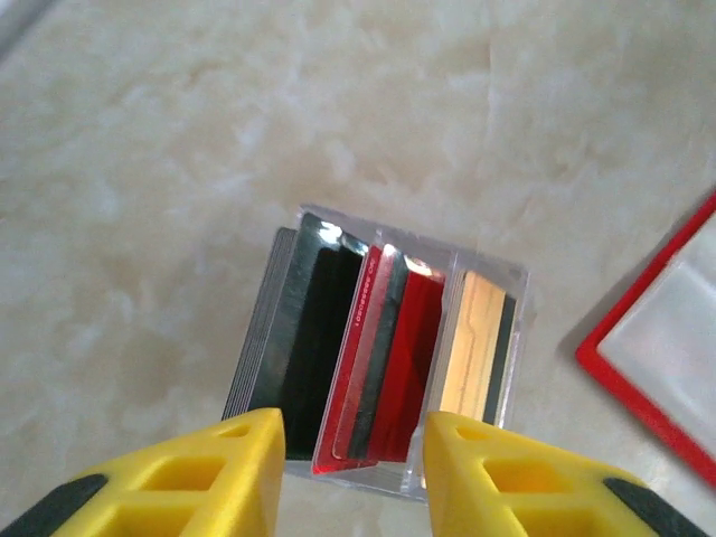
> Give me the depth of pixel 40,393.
0.232m.
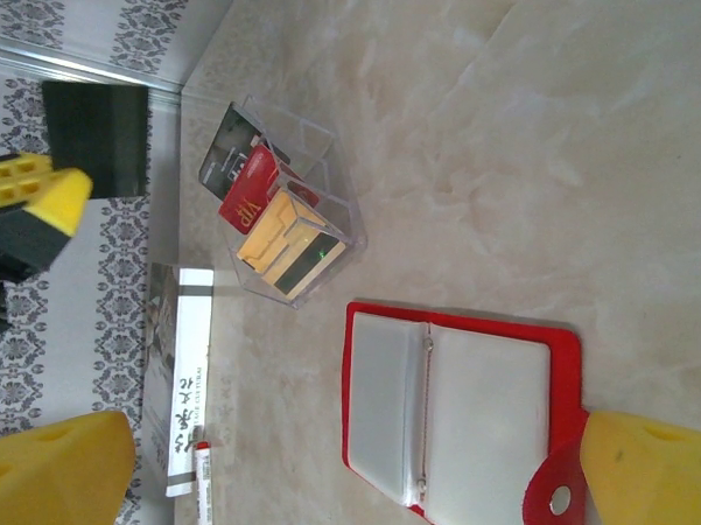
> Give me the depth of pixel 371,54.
0.303m.
